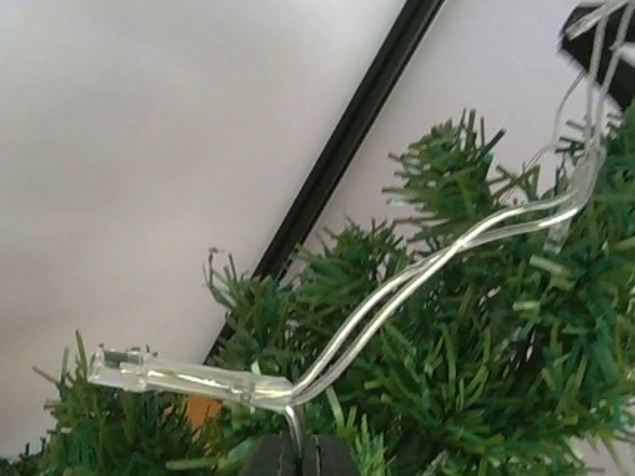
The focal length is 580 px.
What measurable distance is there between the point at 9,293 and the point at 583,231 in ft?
1.092

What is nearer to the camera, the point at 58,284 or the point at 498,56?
the point at 58,284

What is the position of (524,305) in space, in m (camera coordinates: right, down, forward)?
(0.055, 0.018, 0.156)

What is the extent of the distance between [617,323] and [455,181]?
0.059m

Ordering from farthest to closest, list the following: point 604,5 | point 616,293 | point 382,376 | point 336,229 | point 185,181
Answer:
point 336,229 → point 185,181 → point 604,5 → point 382,376 → point 616,293

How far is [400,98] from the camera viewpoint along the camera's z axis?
0.694 meters

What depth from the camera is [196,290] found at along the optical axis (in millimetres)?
606

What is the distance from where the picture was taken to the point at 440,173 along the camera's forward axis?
18.0 cm

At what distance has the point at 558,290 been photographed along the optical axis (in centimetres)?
15.5

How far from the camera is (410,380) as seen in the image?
16.8cm

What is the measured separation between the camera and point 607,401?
16.0 cm

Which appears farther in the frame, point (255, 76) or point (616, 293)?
point (255, 76)

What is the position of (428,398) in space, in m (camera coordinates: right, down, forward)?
(0.032, 0.047, 0.167)

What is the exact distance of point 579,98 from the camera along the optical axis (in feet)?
2.046

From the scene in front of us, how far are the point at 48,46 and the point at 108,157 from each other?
95 millimetres

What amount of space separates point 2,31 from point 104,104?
8.3 cm

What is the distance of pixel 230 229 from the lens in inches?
23.22

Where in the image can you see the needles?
[490, 346]

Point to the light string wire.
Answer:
[295,423]
